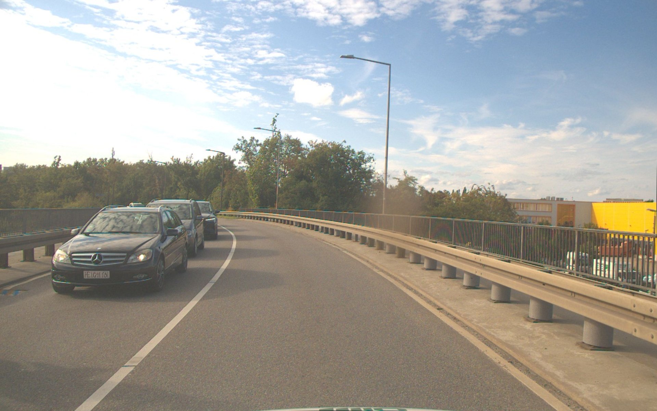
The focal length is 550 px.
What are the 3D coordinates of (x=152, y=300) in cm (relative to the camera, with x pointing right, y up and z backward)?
(-295, -152, -899)

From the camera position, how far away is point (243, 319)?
7.53 metres

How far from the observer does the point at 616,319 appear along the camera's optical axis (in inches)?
192

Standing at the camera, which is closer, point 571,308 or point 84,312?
point 571,308

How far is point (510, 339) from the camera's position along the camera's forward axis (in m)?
6.10

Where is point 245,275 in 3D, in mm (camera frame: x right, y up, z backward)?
(-1873, -1491, -11762)

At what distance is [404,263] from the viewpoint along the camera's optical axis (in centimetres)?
1343

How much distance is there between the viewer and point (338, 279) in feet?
37.1

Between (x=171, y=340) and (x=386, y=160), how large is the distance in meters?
23.1

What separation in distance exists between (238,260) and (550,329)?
10.1 metres

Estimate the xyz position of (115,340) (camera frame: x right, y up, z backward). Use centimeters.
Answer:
(-244, -147, -617)

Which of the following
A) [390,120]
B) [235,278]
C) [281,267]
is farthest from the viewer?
[390,120]

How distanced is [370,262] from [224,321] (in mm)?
7491

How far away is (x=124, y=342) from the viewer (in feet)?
20.0

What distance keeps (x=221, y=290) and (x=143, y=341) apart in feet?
12.0

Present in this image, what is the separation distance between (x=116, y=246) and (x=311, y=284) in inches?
141

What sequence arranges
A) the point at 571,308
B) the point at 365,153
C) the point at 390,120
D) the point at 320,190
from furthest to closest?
the point at 365,153
the point at 320,190
the point at 390,120
the point at 571,308

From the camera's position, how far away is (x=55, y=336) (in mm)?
6541

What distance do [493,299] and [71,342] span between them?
19.2 ft

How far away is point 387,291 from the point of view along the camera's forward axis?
32.1 feet

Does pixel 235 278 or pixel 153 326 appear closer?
pixel 153 326

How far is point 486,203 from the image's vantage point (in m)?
63.8

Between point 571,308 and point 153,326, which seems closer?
point 571,308
